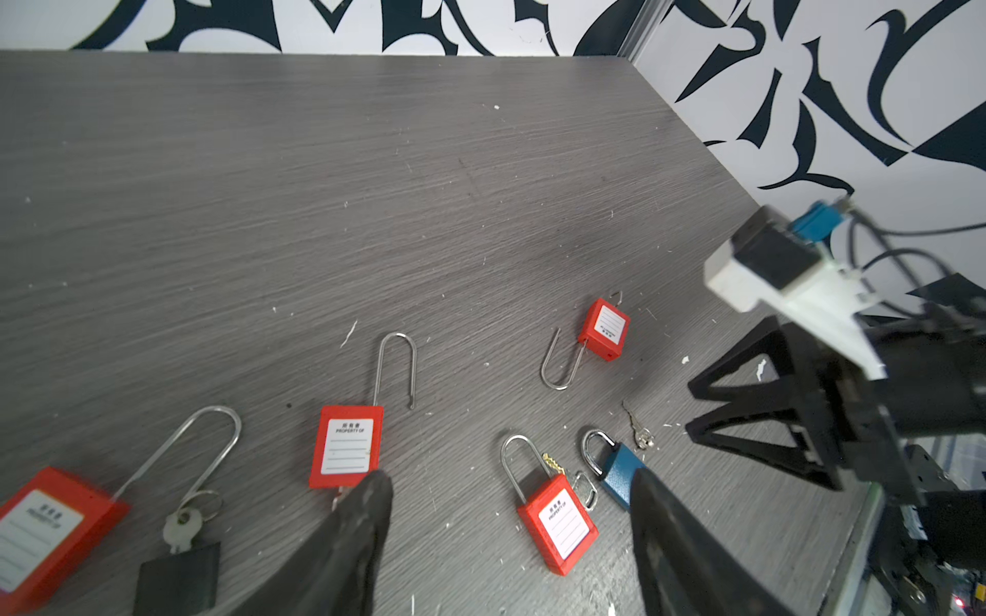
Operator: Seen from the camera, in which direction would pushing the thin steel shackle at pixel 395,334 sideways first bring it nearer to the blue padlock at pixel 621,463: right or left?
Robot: right
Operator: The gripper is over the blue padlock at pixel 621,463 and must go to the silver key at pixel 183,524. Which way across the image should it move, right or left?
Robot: left
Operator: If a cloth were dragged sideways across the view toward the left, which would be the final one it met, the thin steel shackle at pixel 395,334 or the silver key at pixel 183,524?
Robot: the silver key
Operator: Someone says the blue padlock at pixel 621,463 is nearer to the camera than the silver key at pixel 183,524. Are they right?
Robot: no
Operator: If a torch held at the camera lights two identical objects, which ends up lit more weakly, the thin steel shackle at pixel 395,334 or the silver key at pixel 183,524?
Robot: the thin steel shackle
